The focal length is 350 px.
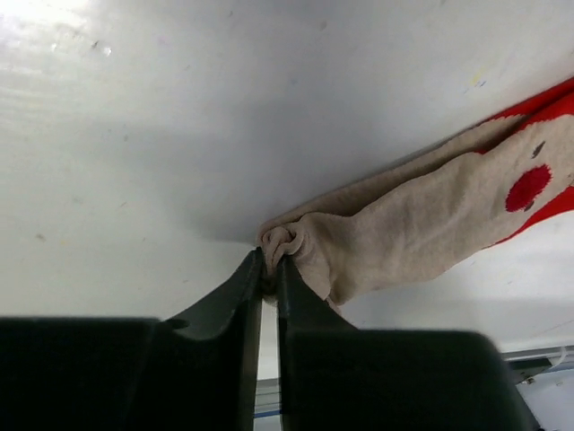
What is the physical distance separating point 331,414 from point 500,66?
5.15 inches

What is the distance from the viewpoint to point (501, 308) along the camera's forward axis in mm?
287

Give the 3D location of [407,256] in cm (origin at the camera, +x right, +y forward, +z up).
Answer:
(5.8, 16.6, -1.8)

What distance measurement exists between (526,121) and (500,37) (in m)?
0.040

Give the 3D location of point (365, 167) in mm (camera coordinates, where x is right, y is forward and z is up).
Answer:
(31, 138, 20)

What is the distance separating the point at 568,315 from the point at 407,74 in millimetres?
361

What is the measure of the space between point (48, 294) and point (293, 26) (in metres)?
0.148

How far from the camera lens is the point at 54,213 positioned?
0.122 m

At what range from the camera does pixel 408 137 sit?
13.2 centimetres

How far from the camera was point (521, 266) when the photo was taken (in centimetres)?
23.6

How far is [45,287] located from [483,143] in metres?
0.192

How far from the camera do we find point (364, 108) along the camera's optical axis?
11.8 centimetres

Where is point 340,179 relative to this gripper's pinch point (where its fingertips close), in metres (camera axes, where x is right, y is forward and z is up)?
(0.028, -0.010, 0.033)

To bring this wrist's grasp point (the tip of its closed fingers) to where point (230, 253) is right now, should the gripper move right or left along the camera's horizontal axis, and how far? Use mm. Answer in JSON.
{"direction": "left", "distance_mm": 19}

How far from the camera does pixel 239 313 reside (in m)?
0.082

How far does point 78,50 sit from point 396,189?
0.384 ft

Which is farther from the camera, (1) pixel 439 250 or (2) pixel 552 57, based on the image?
(1) pixel 439 250

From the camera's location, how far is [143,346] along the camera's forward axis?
32 millimetres

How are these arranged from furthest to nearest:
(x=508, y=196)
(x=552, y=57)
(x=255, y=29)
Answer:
(x=508, y=196) > (x=552, y=57) > (x=255, y=29)

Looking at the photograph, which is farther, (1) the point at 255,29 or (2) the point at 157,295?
(2) the point at 157,295

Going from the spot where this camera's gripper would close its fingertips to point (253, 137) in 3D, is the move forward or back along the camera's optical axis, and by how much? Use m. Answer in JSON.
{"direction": "back", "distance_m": 0.032}

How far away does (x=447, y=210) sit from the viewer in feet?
0.490

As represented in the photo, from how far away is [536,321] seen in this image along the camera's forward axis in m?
0.335

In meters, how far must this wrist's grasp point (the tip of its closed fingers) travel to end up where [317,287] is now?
0.030

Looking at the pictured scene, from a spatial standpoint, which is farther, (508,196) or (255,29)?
(508,196)

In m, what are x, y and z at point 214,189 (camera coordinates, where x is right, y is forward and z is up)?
(-0.026, 0.130, 0.011)

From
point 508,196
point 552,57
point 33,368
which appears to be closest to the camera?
point 33,368
